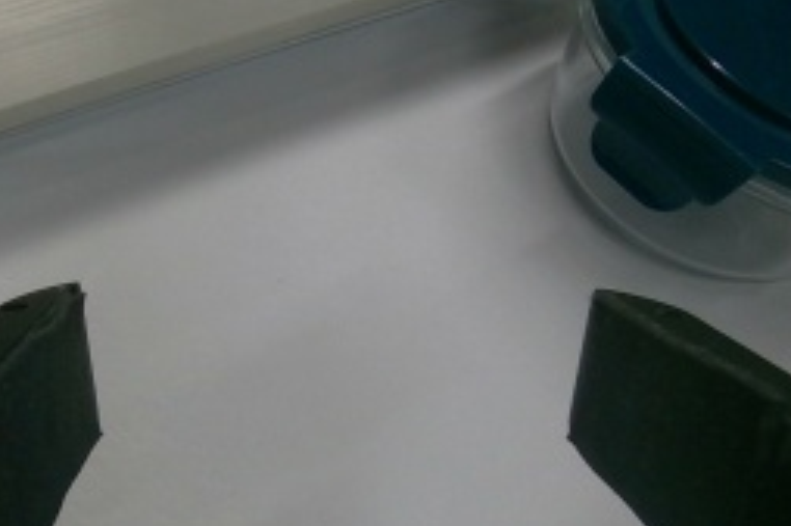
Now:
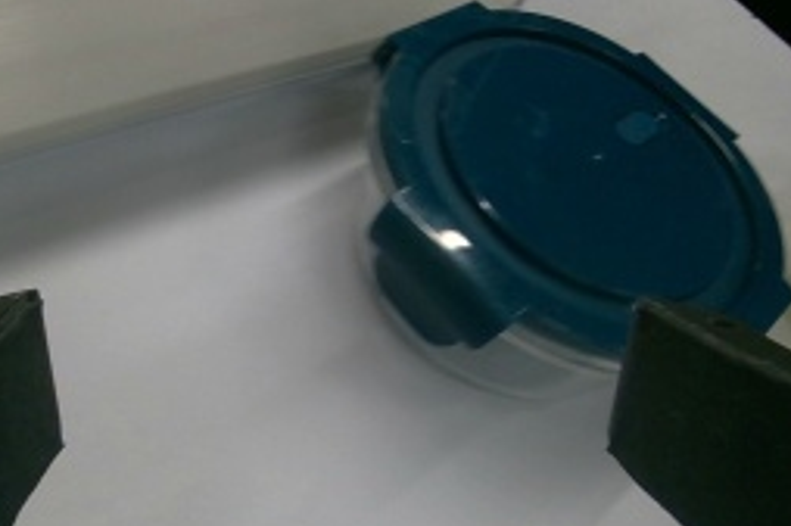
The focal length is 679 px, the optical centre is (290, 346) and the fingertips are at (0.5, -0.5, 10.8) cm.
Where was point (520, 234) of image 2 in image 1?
[753, 90]
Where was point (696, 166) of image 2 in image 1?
out of view
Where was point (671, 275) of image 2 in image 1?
out of view
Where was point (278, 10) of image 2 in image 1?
out of view
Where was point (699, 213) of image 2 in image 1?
out of view
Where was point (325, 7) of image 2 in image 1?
out of view
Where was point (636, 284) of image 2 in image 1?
out of view
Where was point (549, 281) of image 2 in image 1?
[788, 133]
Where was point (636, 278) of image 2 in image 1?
out of view
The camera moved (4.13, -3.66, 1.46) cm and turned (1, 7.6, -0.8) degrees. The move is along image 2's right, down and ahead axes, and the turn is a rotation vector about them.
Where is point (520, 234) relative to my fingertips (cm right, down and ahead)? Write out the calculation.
Match in image 1: (753, 90)
Lens distortion: small
Corrected for the turn = (753, 90) rotated by (-1, -7.6, 0.8) degrees = (632, 127)
Disparity in x = 632 - 520 = 112 px
Pixels from centre = 632 - 290 = 342 px
Depth = (focal length · move right - pixels from centre · move ahead) / disparity = (679 · 4.13 - 342 · 1.46) / 112 = (2804.27 - 499.32) / 112 = 2304.95 / 112 = 20.6 cm
Right of the camera = (x - centre x) · depth / focal length = (520 - 290) · 20.6 / 679 = 7.0 cm
Down from the camera = (y - centre y) · depth / focal length = (234 - 346) · 20.6 / 679 = -3.4 cm
From the fingertips = (right, down, depth) - fingertips = (7.0, -3.4, 20.6) - (0.5, -0.5, 10.8) = (6.5, -2.9, 9.8) cm
Between the fingers? no
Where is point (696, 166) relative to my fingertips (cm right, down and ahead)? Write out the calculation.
Match in image 1: out of view, so can't triangulate
Depth ≈ 23.5 cm
Right of the camera ≈ 14.2 cm
Down from the camera ≈ -6.3 cm
From the fingertips = (right, down, depth) - fingertips = (14.2, -6.3, 23.5) - (0.5, -0.5, 10.8) = (13.7, -5.8, 12.7) cm
Between the fingers? no
